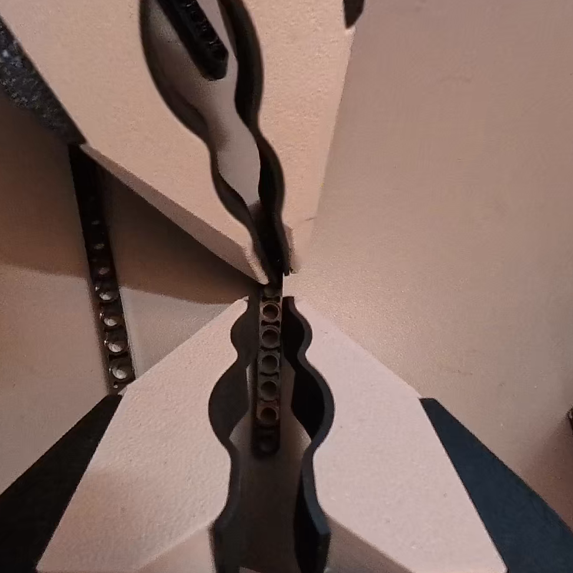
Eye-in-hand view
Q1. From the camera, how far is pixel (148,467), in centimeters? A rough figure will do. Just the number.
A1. 7

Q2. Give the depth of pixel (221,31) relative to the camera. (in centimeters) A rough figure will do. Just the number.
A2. 19

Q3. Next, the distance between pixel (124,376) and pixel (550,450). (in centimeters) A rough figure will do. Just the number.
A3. 14

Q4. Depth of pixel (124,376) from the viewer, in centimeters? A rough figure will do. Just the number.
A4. 14

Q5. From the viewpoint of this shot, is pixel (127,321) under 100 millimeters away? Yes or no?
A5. No.

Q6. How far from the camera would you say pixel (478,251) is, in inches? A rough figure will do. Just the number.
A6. 7

